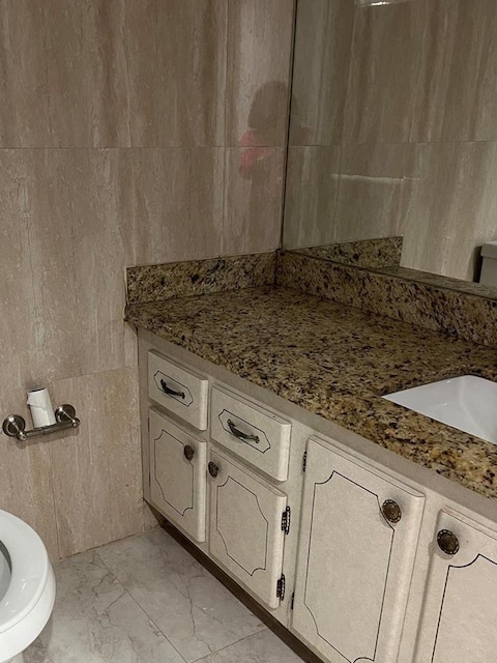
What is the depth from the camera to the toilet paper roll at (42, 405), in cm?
190.3
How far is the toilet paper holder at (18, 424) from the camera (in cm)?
191.9
